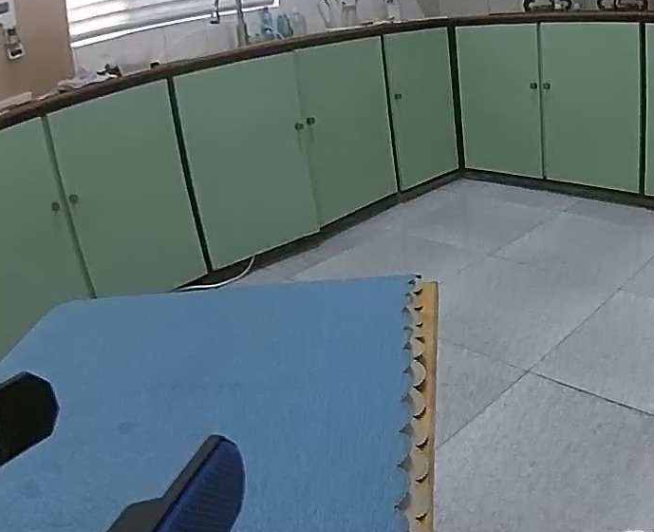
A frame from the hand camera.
Find the depth of the spot at pixel 91,174.
About 5.6 feet

Tell me the distance from the viewpoint to the spot at pixel 333,198.
About 7.5 feet

Less than 3 feet between the lens and the spot at pixel 182,216? (Y/N)
N

Which of these two is further from the camera: the spot at pixel 81,445, the spot at pixel 252,255?
The spot at pixel 252,255

